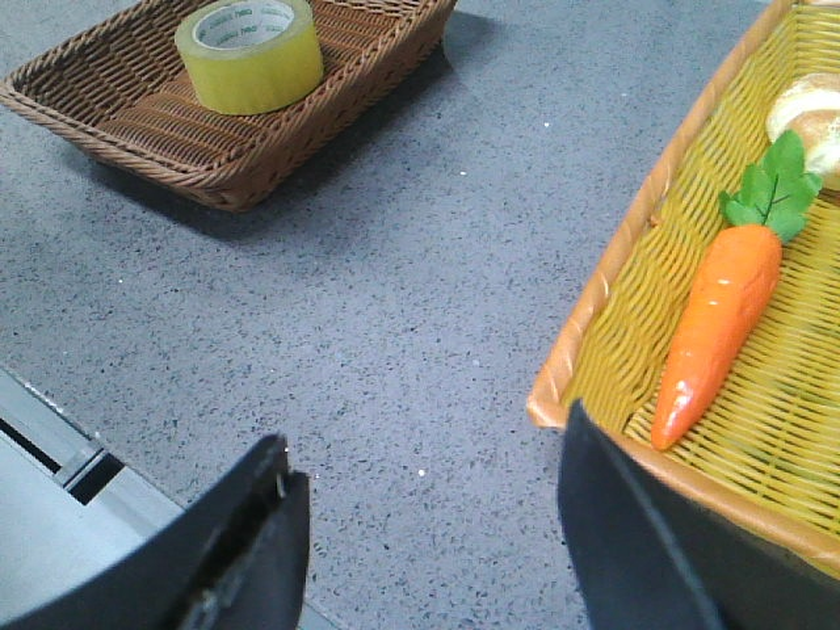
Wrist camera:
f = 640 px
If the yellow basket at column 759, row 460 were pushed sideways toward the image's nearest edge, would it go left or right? Right.
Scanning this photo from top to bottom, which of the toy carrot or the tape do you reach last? The toy carrot.
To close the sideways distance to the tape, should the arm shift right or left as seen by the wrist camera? Left.
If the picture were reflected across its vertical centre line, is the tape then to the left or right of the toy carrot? Right.
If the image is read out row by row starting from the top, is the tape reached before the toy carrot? Yes.
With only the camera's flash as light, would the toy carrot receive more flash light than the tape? Yes.
